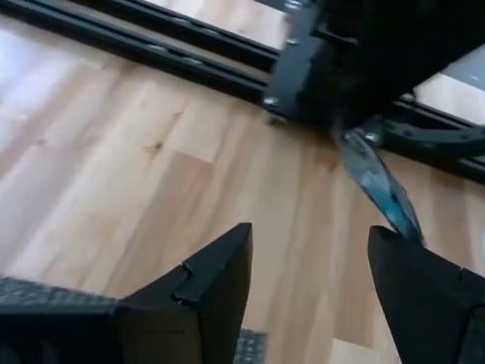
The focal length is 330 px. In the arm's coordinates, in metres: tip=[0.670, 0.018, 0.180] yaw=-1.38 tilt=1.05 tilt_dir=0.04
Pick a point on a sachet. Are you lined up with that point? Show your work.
Sachet: at (377, 182)
Where the gripper would land, going straight down: (247, 345)
Error right in the picture ≈ 0.012 m
Error up in the picture ≈ 0.012 m
Picture right, in the arm's axes = (cos(yaw), sin(yaw)) = (cos(-1.38), sin(-1.38)) = (0.190, -0.982)
Picture up, in the arm's axes = (-sin(yaw), cos(yaw)) = (0.982, 0.190)
Move = error right × picture right + error up × picture up = 0.012 × (0.190, -0.982) + 0.012 × (0.982, 0.190) = (0.014, -0.010) m
Goal = tip + move = (0.670, 0.018) + (0.014, -0.010) = (0.684, 0.008) m
Length of the move = √(0.014² + (-0.010)²) = 0.017 m
Lined up (within 0.02 m)? 0.017 < 0.02, so yes
